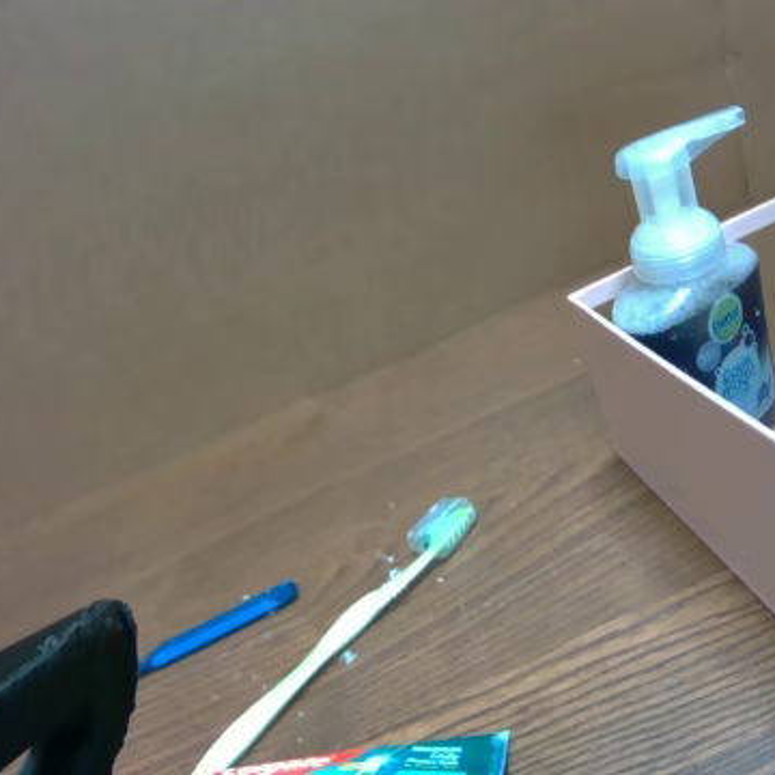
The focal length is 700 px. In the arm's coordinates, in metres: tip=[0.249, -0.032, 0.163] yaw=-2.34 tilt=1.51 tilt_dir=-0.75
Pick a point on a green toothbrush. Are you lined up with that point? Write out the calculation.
Green toothbrush: at (438, 530)
Going straight down, the gripper lands: below the picture
Error right in the picture ≈ -0.083 m
Error up in the picture ≈ 0.230 m
Picture right, in the arm's axes = (cos(yaw), sin(yaw)) = (cos(-2.34), sin(-2.34)) = (-0.696, -0.718)
Picture up, in the arm's axes = (-sin(yaw), cos(yaw)) = (0.718, -0.696)
Move = error right × picture right + error up × picture up = -0.083 × (-0.696, -0.718) + 0.230 × (0.718, -0.696) = (0.223, -0.100) m
Target = tip + move = (0.249, -0.032) + (0.223, -0.100) = (0.472, -0.132) m
Distance to move = √(0.223² + (-0.100)²) = 0.244 m
Lined up (within 0.02 m)? 0.244 ≥ 0.02, so no
